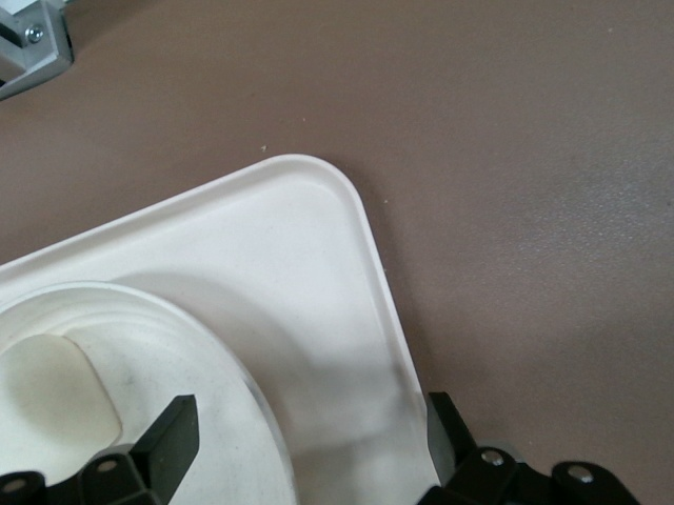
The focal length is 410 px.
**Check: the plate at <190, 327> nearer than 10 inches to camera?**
yes

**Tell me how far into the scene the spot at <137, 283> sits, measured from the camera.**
7.9 inches

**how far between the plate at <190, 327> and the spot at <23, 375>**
2.8 inches

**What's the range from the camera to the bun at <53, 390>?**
6.7 inches

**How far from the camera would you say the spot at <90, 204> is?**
8.5 inches

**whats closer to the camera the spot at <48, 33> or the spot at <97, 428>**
the spot at <97, 428>

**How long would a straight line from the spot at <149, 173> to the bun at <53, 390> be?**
4.3 inches

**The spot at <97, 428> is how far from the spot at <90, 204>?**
4.5 inches

